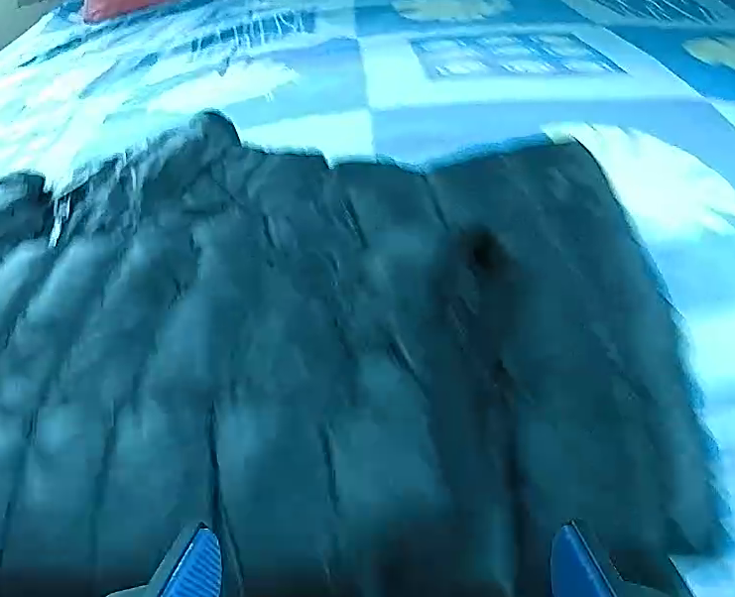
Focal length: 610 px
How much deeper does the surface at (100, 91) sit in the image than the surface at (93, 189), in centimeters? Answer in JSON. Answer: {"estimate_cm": 26.1}
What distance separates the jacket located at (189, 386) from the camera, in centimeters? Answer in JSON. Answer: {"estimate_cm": 19.3}
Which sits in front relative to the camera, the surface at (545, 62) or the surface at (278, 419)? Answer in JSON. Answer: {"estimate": "surface at (278, 419)"}
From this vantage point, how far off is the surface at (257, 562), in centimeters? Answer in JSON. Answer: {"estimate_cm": 14.9}
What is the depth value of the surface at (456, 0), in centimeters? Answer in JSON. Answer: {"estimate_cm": 65.6}
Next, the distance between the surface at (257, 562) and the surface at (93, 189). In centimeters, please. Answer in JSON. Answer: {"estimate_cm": 27.5}
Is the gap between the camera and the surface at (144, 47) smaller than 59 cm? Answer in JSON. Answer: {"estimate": false}
